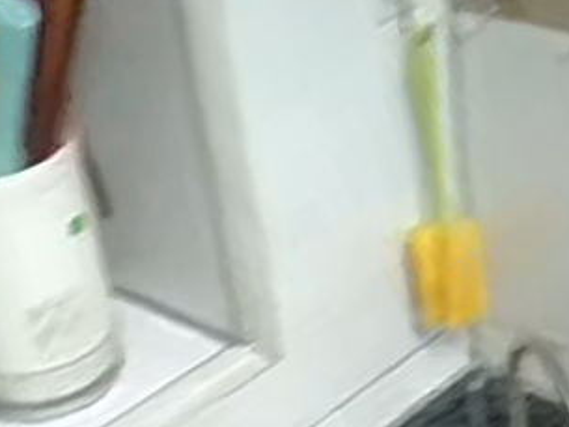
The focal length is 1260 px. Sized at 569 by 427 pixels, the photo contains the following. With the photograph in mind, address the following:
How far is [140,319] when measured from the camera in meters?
0.792

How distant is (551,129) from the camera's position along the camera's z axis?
785 millimetres

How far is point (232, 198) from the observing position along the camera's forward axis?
72.1cm

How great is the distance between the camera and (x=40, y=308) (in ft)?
2.204

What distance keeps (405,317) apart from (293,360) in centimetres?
8.1

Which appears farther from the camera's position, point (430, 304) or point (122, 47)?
point (430, 304)

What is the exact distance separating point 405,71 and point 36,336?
279 mm

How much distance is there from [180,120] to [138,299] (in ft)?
0.483

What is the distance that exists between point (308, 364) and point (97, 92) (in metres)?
0.219

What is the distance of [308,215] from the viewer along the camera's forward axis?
2.609 ft

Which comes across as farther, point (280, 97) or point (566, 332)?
point (566, 332)

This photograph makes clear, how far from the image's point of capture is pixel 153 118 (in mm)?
740

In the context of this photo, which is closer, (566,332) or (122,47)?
(122,47)

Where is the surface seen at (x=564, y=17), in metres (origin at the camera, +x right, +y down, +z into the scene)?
(0.171, -0.119, 0.768)

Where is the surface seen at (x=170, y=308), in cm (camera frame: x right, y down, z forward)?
(-7.2, 6.1, 80.0)

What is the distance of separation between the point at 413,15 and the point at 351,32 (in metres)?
0.041

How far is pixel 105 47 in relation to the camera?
0.748 meters

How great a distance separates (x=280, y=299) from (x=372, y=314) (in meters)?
0.067

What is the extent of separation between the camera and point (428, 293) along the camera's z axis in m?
0.827

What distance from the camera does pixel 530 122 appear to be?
0.797 metres

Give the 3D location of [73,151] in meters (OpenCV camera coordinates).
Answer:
(-0.111, -0.032, 0.679)
